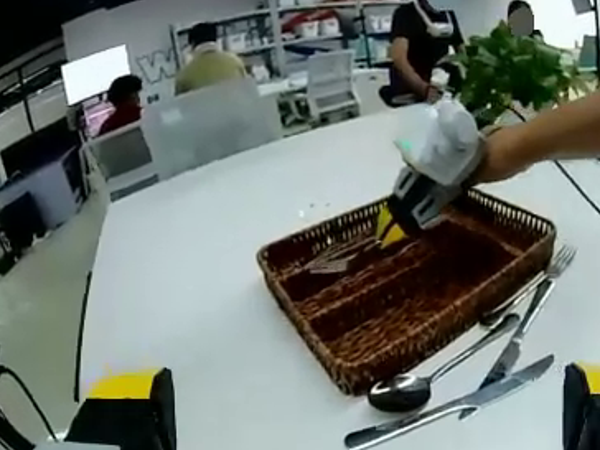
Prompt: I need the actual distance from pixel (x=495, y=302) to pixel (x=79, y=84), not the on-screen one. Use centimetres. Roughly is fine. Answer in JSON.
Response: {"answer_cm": 325}

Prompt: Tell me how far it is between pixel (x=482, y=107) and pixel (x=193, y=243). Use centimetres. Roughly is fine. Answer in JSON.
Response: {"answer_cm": 75}

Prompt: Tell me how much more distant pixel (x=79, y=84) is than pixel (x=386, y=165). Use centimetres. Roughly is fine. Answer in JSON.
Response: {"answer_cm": 159}

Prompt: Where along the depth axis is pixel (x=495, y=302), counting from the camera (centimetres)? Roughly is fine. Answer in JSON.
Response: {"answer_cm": 35}

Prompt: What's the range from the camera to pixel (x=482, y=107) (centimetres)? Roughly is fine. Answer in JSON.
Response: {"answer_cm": 76}

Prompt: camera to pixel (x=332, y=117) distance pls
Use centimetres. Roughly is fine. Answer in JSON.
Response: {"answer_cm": 296}

